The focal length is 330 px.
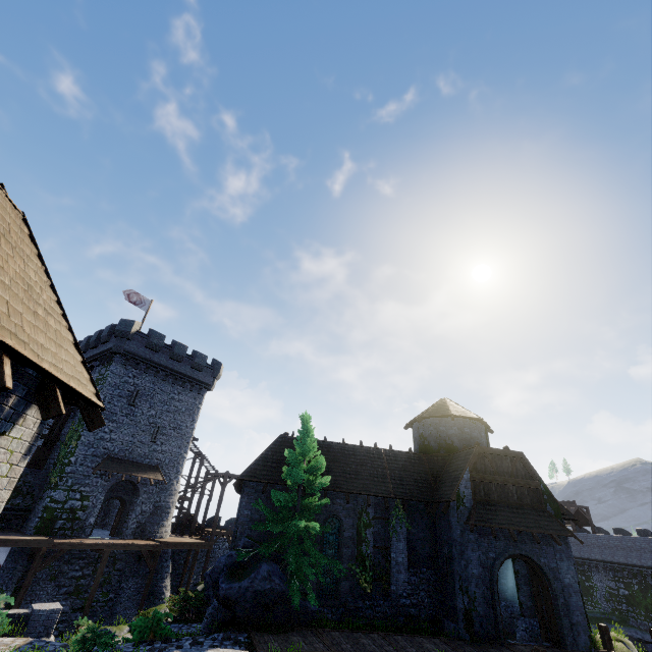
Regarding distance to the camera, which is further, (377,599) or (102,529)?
(102,529)

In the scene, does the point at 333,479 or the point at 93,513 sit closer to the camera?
the point at 333,479

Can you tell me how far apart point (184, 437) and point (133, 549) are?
9.91 metres

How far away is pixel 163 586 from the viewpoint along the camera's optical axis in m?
26.9

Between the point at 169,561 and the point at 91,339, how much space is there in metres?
22.0

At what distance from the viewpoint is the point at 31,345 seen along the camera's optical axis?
515cm

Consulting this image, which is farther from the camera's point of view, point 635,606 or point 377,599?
point 635,606

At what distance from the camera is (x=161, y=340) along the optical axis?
1259 inches

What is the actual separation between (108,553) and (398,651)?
21301mm

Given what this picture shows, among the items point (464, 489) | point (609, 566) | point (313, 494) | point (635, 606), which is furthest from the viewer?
point (609, 566)

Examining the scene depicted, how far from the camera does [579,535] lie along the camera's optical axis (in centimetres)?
4050

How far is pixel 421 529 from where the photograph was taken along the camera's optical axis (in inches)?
786

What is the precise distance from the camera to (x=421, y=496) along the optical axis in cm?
2052

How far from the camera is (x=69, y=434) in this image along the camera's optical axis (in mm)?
26422

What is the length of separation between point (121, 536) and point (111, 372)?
44.4ft

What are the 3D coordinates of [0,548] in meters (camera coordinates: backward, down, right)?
(-19.28, 13.17, -19.25)

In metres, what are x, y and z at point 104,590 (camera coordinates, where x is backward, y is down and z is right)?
(-24.20, 19.63, -16.45)

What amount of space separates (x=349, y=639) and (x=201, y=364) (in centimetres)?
2716

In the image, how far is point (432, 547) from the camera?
19562mm

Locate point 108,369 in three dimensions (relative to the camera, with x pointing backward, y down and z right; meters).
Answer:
(-28.83, 3.83, -19.23)

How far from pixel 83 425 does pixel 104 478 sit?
4638 millimetres

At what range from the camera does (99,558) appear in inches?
968

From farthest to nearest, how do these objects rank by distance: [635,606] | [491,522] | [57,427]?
[635,606] → [57,427] → [491,522]
